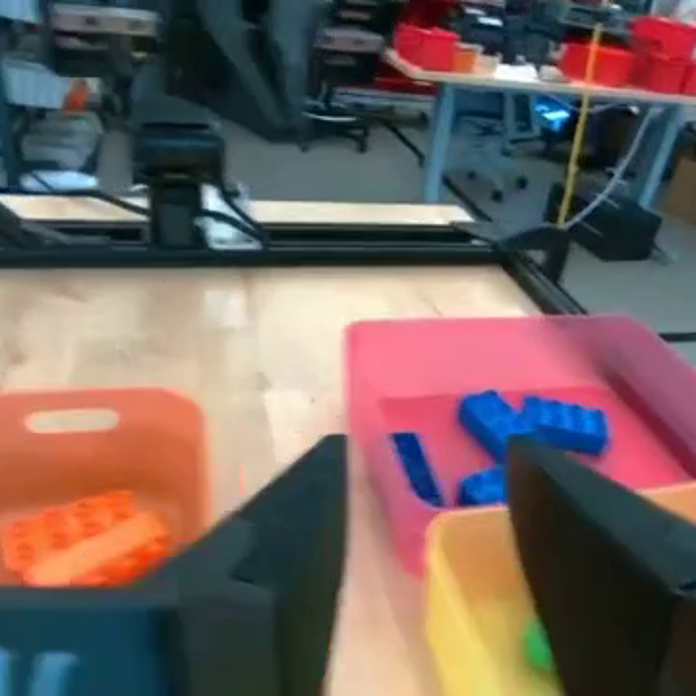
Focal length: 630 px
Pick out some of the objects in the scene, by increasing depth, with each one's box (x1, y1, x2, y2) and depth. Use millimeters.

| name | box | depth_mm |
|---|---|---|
| orange toy brick | [23, 512, 172, 588] | 307 |
| orange toy brick | [2, 491, 137, 574] | 311 |
| blue toy brick | [391, 431, 445, 507] | 410 |
| blue toy brick | [458, 391, 534, 462] | 452 |
| blue toy brick | [522, 396, 609, 454] | 453 |
| red plastic bin | [559, 43, 636, 87] | 2458 |
| red plastic bin | [636, 56, 690, 93] | 2460 |

